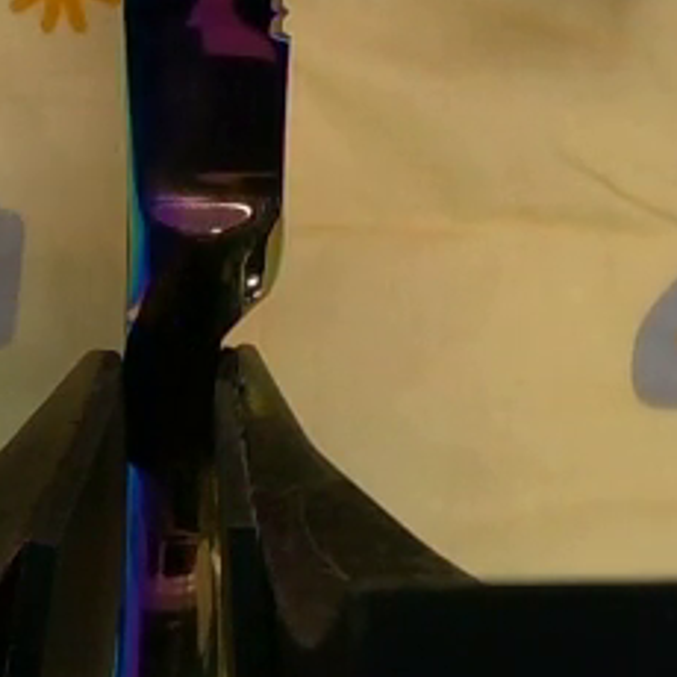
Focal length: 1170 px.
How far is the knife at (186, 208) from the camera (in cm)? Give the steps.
Real span ≈ 1.7 cm
Edge pixels: (134, 207), (282, 211)
Span in the image = √((282 - 134)² + (211 - 207)²) = 148 px
Depth = focal length × real span / span in the image = 1170 × 1.7 / 148 = 13.4 cm
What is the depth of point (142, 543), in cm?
14.2
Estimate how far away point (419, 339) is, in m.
0.193
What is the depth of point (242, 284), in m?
0.140
